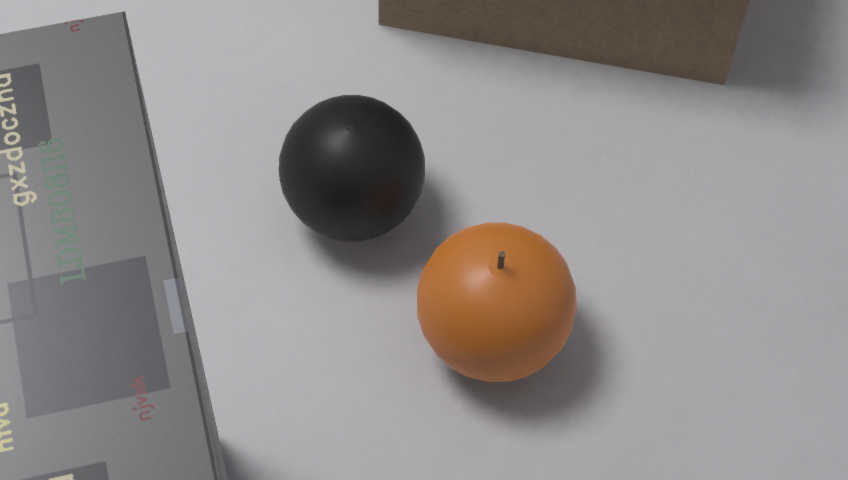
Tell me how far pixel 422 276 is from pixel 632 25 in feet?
0.51

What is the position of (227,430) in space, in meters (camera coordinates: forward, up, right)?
(0.689, -0.075, -0.077)

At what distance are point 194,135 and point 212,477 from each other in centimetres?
38.8

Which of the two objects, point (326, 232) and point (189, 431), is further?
point (326, 232)

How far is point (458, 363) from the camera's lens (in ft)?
2.21

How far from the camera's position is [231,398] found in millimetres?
696

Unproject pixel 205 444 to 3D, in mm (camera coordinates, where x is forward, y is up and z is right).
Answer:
(387, -45, -48)

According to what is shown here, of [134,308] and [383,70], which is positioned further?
[383,70]

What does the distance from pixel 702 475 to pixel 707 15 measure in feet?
0.63

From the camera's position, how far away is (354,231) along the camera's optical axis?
69.9cm

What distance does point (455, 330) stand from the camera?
0.66 metres

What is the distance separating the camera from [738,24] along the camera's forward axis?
2.404 feet

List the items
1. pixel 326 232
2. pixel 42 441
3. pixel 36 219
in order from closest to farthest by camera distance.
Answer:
pixel 42 441 → pixel 36 219 → pixel 326 232

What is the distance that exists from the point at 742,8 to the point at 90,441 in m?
0.42

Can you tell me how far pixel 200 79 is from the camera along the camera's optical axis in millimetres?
770

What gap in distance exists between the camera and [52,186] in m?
0.42

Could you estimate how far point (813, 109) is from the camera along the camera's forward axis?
76.7 centimetres
